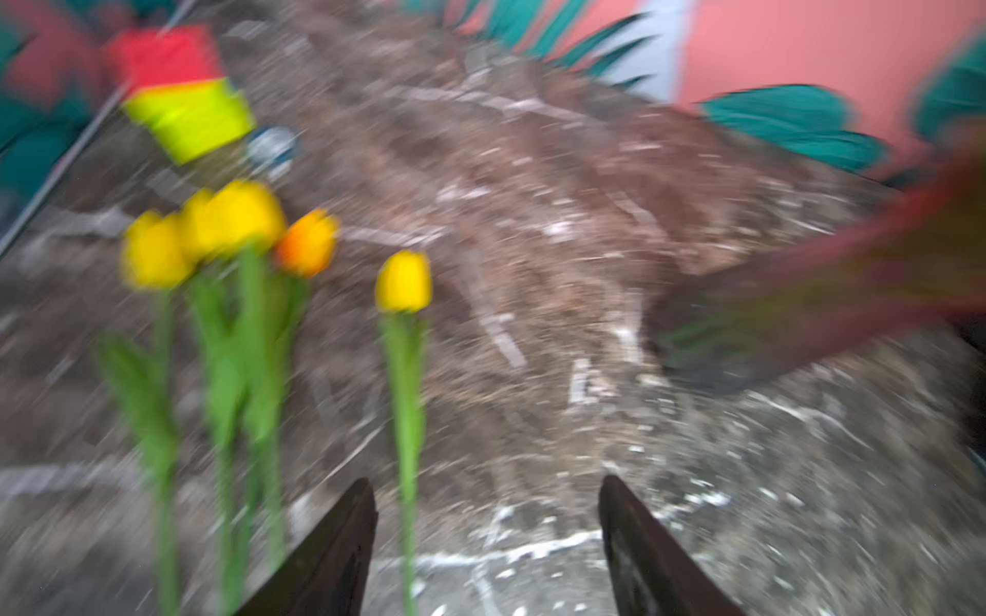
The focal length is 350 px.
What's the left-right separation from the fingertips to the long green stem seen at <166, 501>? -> Maybe 0.19 m to the left.
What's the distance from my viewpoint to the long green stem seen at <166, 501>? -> 0.20 m.
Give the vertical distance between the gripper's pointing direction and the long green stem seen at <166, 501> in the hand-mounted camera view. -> Moving 0.10 m down aligns it.
